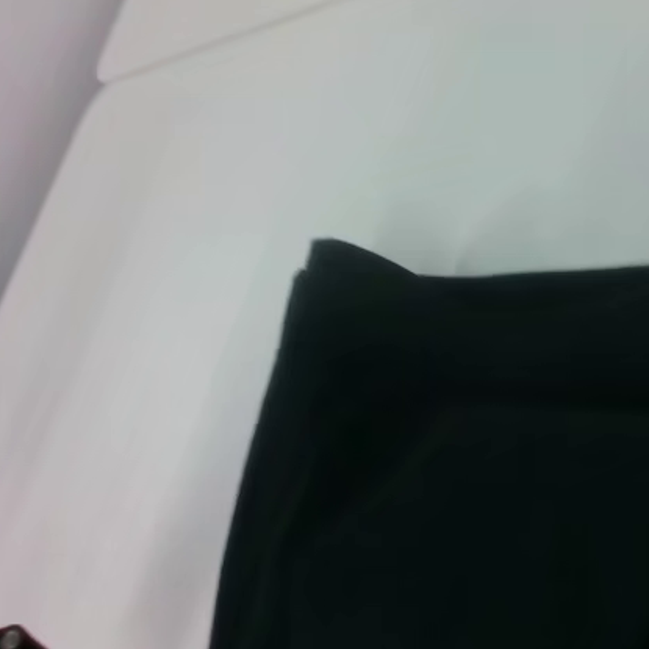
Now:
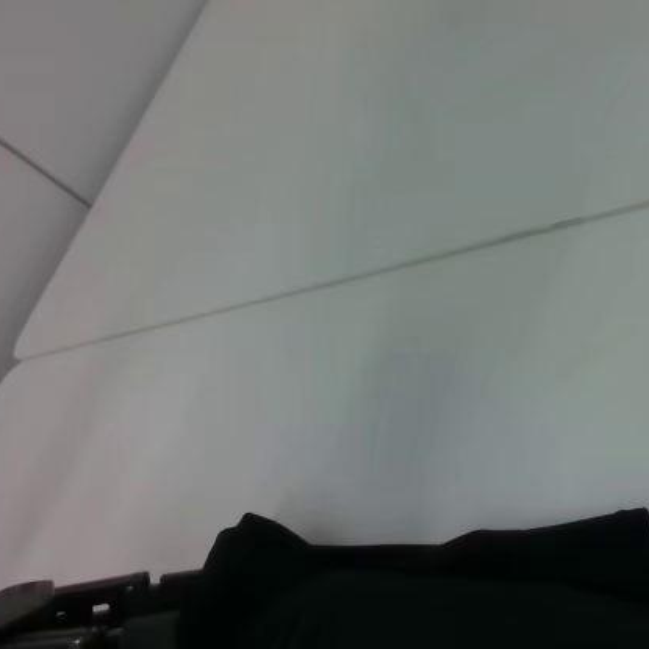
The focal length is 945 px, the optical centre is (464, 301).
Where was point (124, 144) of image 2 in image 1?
out of view
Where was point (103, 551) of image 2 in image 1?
[242, 285]
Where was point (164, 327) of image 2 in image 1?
[282, 27]
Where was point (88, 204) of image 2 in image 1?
out of view
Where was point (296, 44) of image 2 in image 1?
out of view
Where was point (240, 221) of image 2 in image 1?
out of view
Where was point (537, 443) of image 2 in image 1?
out of view
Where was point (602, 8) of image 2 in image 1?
out of view
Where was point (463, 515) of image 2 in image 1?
out of view
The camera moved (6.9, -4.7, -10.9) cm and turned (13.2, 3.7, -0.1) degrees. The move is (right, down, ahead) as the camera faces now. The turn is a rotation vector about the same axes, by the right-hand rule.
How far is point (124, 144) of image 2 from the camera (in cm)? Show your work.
Same point in image 1: out of view, so can't triangulate
Depth ≈ 97.1 cm
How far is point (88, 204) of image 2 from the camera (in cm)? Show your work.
Same point in image 1: out of view, so can't triangulate
Depth ≈ 93.9 cm
